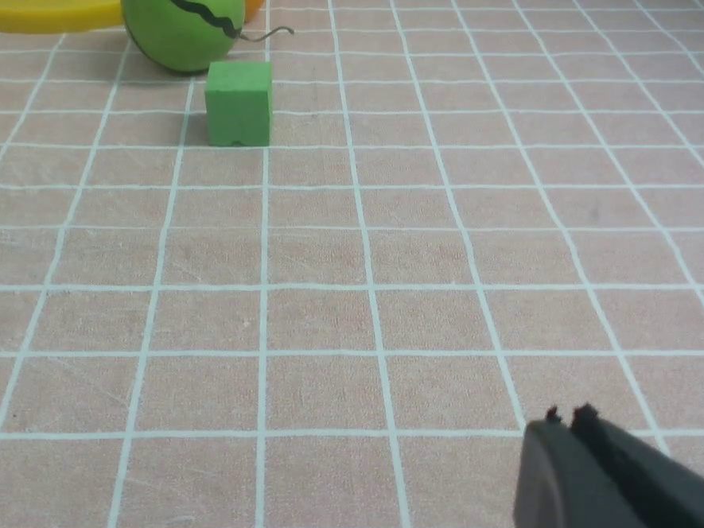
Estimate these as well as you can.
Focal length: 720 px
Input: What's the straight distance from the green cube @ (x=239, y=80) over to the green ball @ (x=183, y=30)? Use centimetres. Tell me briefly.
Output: 6.7 centimeters or so.
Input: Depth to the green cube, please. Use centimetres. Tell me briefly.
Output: 39.0 centimeters from the camera.
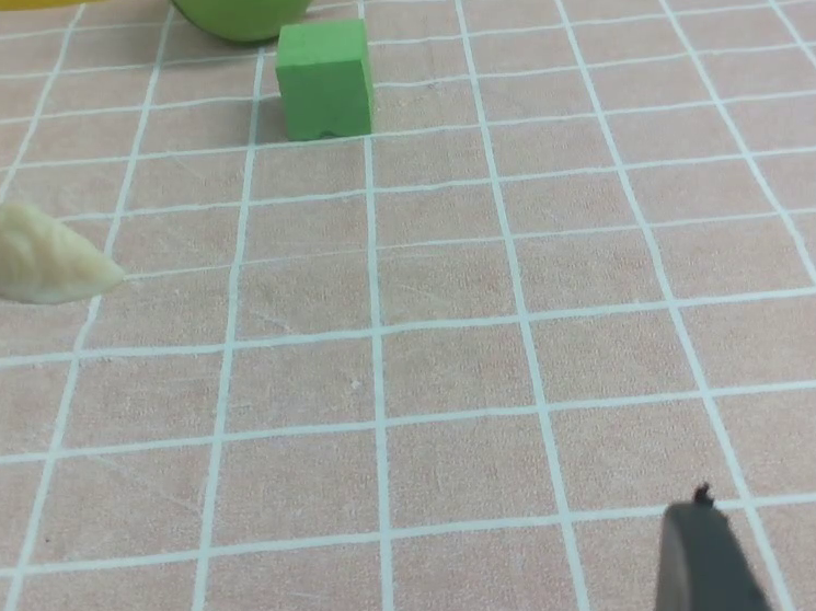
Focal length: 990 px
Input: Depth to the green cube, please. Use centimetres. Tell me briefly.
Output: 39.2 centimeters from the camera.
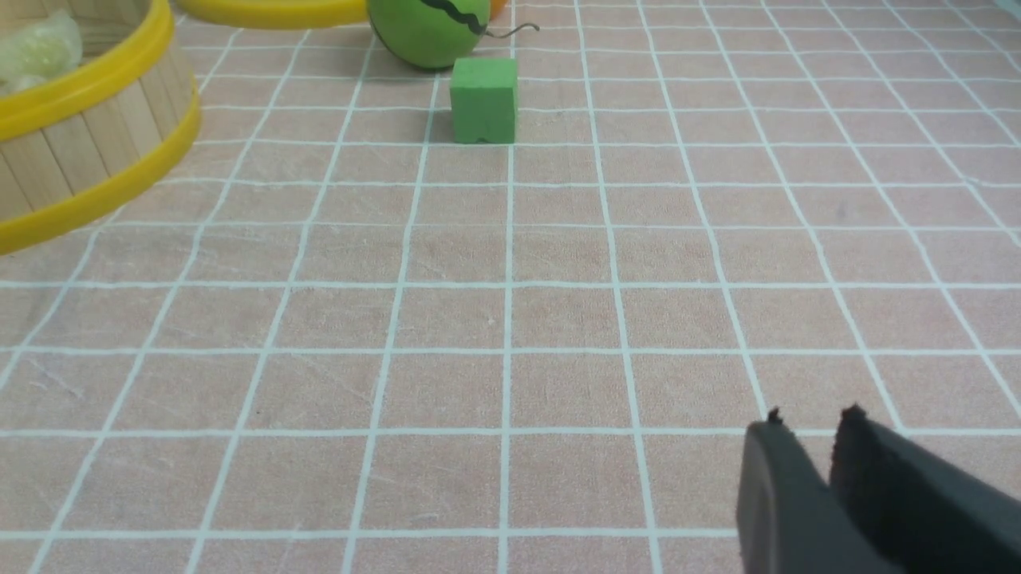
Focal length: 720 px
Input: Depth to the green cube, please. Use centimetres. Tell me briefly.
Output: 38.8 centimeters from the camera.
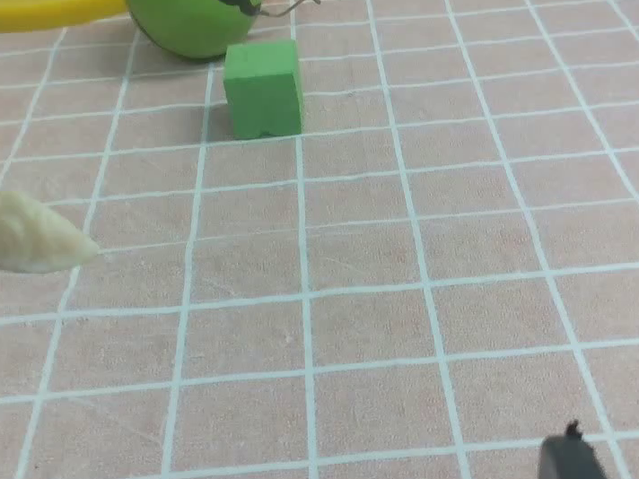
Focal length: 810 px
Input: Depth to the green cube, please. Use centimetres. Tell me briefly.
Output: 39.2 centimeters from the camera.
